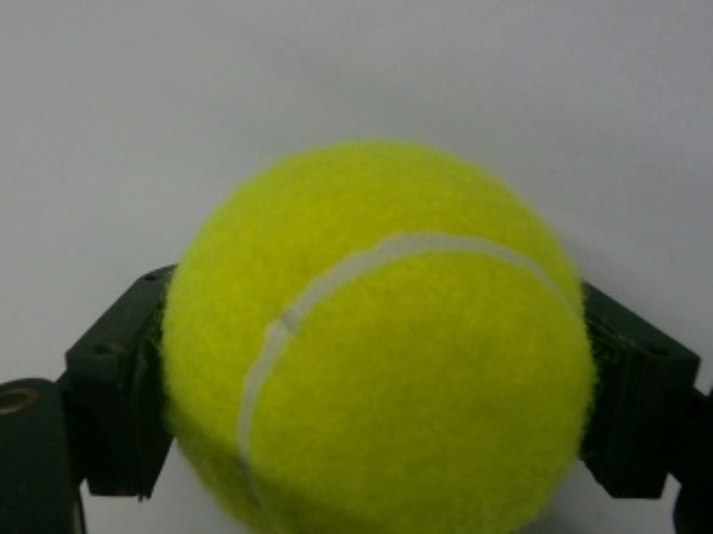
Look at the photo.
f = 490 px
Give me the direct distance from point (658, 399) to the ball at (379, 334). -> 4.4 centimeters.
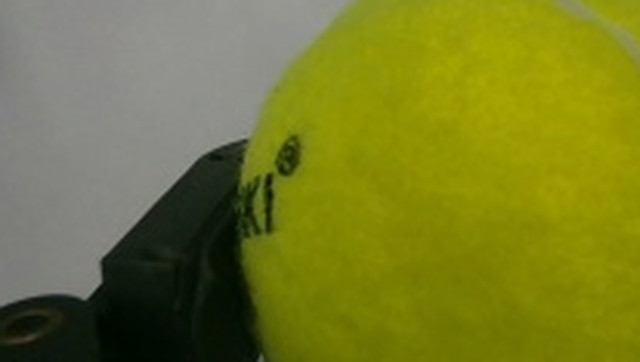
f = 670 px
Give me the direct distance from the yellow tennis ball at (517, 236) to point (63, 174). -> 14.7 centimeters.
